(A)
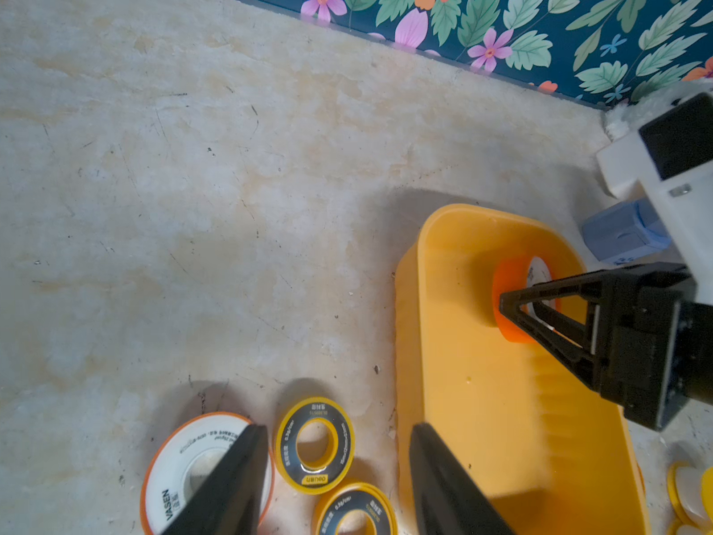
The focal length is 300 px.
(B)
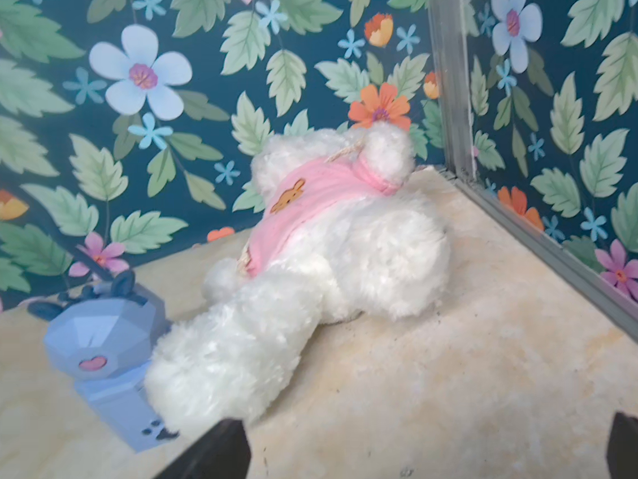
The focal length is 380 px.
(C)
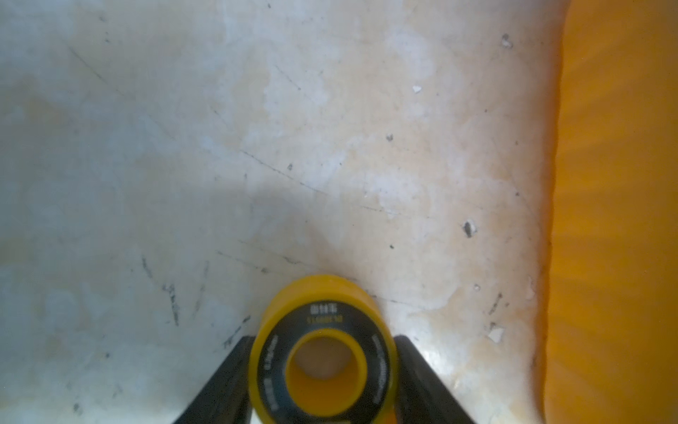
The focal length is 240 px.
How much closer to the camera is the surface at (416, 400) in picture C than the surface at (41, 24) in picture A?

17.7 centimetres.

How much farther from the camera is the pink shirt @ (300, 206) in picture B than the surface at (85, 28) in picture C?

21.0 centimetres.

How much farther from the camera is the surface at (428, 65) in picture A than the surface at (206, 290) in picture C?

29.2 centimetres.

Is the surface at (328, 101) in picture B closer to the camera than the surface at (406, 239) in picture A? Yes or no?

No.

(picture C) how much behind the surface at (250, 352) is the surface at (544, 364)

2.9 centimetres.

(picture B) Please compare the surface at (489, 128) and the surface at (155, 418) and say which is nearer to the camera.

The surface at (155, 418).

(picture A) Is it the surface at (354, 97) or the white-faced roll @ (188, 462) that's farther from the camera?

The surface at (354, 97).

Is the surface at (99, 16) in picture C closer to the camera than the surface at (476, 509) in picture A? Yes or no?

No.

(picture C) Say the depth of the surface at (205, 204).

9.9 centimetres.

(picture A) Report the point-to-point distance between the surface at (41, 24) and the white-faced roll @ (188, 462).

35.8 centimetres.

